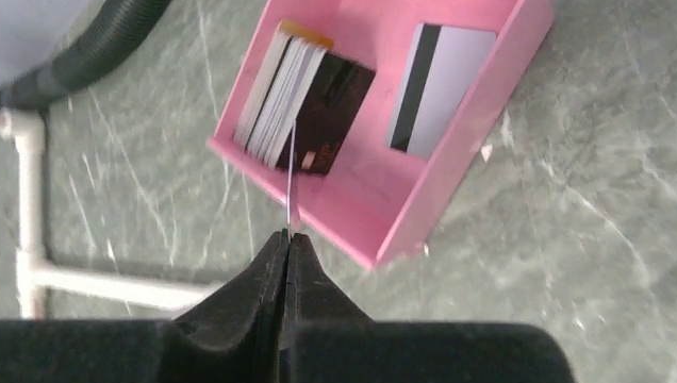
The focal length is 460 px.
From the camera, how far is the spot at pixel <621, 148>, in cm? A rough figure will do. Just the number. 26
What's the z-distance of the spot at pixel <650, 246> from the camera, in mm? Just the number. 257
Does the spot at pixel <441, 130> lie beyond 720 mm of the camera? No.
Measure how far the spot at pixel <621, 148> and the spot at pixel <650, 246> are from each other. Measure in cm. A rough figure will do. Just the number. 5
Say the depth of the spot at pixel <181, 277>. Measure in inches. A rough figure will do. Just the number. 17
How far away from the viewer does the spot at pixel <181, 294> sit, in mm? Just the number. 411
